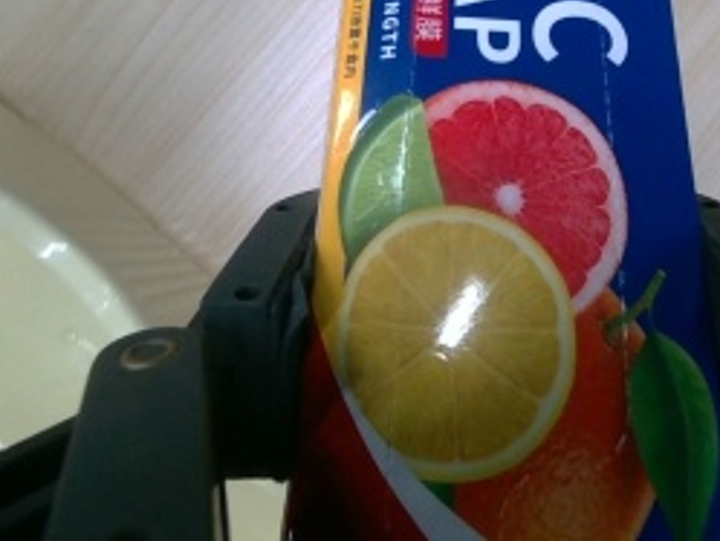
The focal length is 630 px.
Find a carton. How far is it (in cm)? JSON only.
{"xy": [510, 418], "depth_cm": 7.8}
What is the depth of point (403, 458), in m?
0.077
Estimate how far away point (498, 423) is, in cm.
7.8
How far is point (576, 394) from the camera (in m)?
0.079
